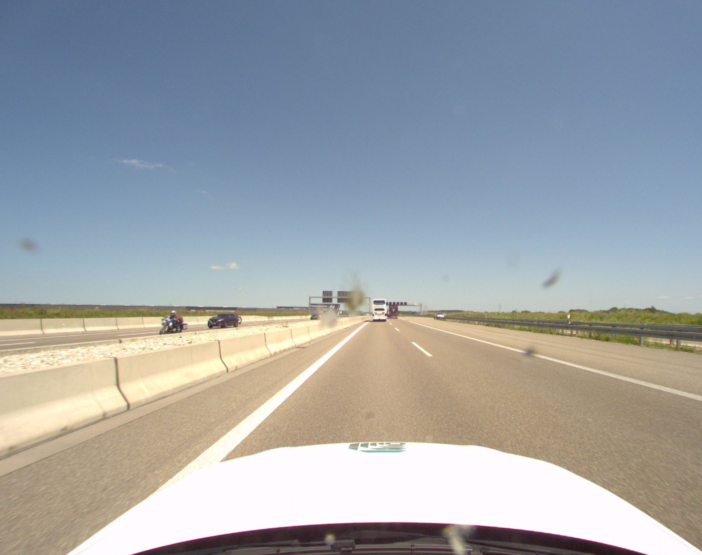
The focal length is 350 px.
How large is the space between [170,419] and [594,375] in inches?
339

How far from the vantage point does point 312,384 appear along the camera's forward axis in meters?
7.33

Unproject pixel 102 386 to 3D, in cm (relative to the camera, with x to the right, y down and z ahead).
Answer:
(-379, 165, 548)

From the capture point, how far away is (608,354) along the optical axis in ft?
36.7

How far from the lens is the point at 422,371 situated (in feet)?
28.2

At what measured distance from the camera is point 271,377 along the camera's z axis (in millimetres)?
8306

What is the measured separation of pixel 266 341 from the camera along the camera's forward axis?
12806mm

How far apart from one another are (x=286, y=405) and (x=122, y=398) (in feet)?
8.47

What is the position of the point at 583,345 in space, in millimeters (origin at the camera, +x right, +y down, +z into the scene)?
(10036, 2889, 14226)

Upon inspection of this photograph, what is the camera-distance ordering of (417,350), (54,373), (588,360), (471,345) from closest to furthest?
(54,373) < (588,360) < (417,350) < (471,345)

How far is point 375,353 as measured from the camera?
41.5 feet

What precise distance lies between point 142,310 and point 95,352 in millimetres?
41194

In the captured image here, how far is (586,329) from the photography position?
62.0ft

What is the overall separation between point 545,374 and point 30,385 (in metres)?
9.29

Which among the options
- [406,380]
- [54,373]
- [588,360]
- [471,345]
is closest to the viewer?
[54,373]

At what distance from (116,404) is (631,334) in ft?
63.7

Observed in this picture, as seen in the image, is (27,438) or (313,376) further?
(313,376)

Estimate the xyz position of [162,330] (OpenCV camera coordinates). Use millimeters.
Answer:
(-19310, 5440, 36939)

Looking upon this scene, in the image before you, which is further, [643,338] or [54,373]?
[643,338]

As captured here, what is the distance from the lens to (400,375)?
8.21 metres

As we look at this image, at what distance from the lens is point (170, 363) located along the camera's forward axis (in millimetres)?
7129

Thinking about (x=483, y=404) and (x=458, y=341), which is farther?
(x=458, y=341)

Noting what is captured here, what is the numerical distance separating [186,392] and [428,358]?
716 cm
